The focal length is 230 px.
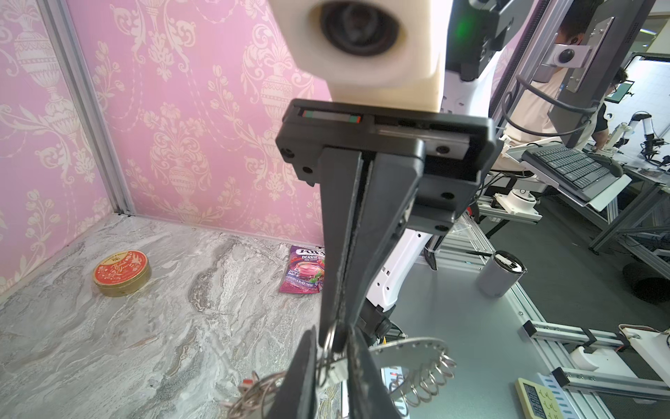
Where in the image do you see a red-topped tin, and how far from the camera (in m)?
(122, 272), 0.530 m

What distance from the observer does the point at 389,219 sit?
0.10 meters

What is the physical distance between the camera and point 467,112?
0.25 metres

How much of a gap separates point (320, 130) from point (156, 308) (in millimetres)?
610

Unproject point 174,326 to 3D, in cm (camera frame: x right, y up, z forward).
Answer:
(-33.4, -23.9, 49.7)

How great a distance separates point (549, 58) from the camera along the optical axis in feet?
1.61

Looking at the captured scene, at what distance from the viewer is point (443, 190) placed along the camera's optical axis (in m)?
0.13

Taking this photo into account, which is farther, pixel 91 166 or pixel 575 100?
pixel 91 166

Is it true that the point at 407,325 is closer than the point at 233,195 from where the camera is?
Yes

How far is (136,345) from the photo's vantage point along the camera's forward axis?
18.09 inches

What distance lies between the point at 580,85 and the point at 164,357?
36.08 inches

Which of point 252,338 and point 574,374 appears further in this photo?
point 574,374

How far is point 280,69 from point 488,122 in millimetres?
561

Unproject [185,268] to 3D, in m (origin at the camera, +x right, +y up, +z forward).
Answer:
(-0.381, -0.152, 0.611)

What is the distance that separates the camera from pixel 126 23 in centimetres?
52.2

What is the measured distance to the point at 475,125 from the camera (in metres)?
0.10

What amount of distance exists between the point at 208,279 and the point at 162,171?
35.5 cm

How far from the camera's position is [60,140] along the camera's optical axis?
565 millimetres

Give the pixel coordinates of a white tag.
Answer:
(335, 374)

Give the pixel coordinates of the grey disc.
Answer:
(409, 353)
